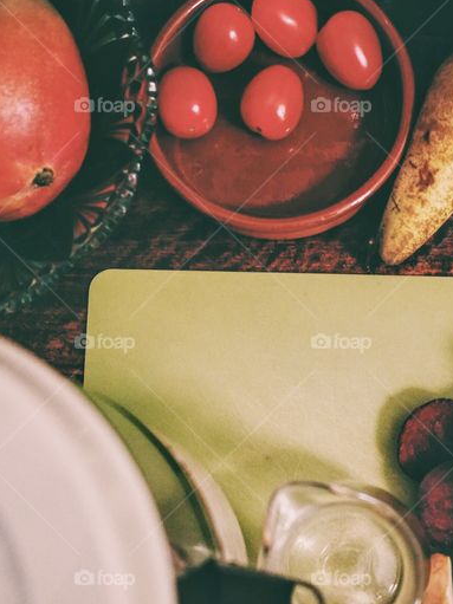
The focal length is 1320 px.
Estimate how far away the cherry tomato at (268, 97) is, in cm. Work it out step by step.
Edges: (272, 65), (272, 140)
True span ≈ 3.5 cm
Span in pixels = 140 - 65 = 75 px
Depth = focal length · true span / span in pixels = 1320 · 3.5 / 75 = 61.6 cm
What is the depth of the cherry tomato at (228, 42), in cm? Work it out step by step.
Edges: (224, 2), (224, 73)
True span ≈ 3.3 cm
Span in pixels = 73 - 2 = 71 px
Depth = focal length · true span / span in pixels = 1320 · 3.3 / 71 = 61.4 cm
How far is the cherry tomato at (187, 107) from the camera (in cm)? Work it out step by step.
Edges: (187, 66), (187, 140)
True span ≈ 3.4 cm
Span in pixels = 140 - 66 = 74 px
Depth = focal length · true span / span in pixels = 1320 · 3.4 / 74 = 60.6 cm
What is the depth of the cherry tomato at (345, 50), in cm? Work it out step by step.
Edges: (352, 10), (352, 90)
True span ≈ 3.7 cm
Span in pixels = 90 - 10 = 80 px
Depth = focal length · true span / span in pixels = 1320 · 3.7 / 80 = 61.0 cm
